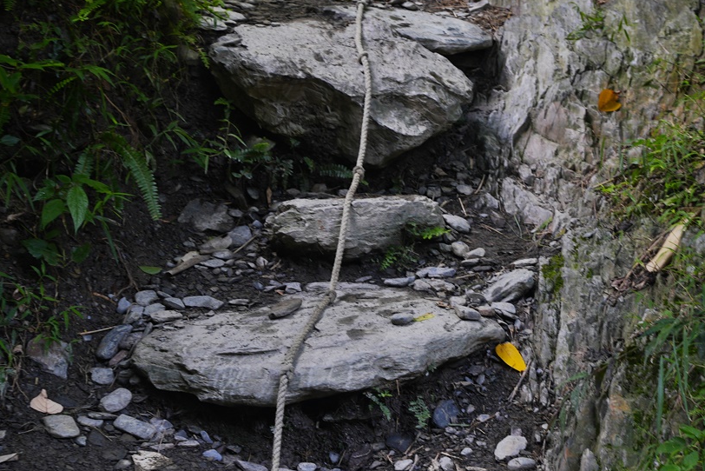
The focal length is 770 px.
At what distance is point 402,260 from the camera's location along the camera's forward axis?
144 inches

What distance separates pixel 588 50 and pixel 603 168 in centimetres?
72

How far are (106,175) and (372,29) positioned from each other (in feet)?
5.48

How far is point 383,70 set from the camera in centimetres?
391

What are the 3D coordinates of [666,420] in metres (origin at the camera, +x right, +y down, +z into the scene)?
(1.00, 0.58, 2.46)

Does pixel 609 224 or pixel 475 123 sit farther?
pixel 475 123

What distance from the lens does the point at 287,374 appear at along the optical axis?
2.89 m

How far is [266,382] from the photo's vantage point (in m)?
2.93

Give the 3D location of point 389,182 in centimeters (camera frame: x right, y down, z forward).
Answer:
(20, -28, 401)

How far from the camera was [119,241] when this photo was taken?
346cm

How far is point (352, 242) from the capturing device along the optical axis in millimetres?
3623

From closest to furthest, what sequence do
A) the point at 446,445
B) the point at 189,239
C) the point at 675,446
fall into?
the point at 675,446, the point at 446,445, the point at 189,239

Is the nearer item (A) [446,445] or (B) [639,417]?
(B) [639,417]

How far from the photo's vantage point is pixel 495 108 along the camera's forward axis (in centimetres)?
413

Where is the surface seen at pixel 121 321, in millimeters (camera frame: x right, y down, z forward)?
(-952, 349, 3286)

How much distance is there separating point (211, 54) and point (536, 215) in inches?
70.3

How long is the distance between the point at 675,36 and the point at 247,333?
91.5 inches

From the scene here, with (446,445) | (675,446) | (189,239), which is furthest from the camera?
(189,239)

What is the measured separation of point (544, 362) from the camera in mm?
3090

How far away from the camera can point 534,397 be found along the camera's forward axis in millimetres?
3081

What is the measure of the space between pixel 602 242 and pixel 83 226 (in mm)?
2142

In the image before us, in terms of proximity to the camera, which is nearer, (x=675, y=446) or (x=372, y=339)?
(x=675, y=446)

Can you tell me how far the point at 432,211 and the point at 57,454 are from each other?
1.91 metres
